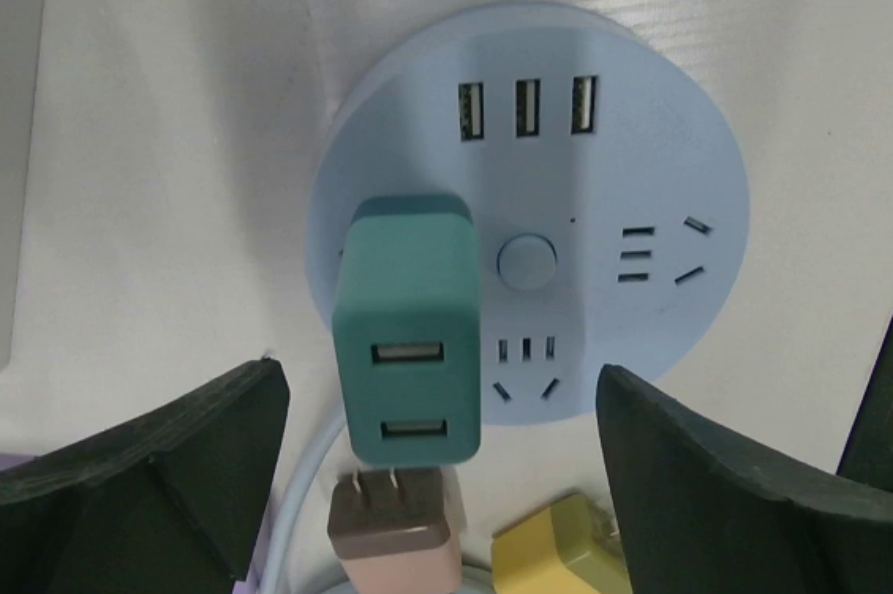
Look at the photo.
Imagine walking toward the camera from a point far beyond both objects along its line of sight. Which would you reach second, the yellow plug at (563, 575) or the teal plug at (405, 323)?
A) the teal plug
B) the yellow plug
Answer: A)
Should someone behind the camera, looking the same way, grab the round blue socket hub with their right or left hand to avoid reaching across their body?
A) right
B) left
Answer: A)
Sweeping right in the camera image, does the gripper travel toward or away from the yellow plug at (563, 575)?
A) toward
B) away from
Answer: A)
If the gripper were directly over the round blue socket hub but should be over the teal plug at (405, 323), which way should it shift to correct the error, right or left?
A) right
B) left
Answer: B)
If pixels are streamed from the bottom row upward, does the teal plug at (405, 323) arrive before the round blue socket hub?
A) no
B) yes
Answer: B)
Moving leftward in the image from the teal plug at (405, 323), is the gripper heading toward or away from the yellow plug at (563, 575)?
A) toward
B) away from
Answer: B)
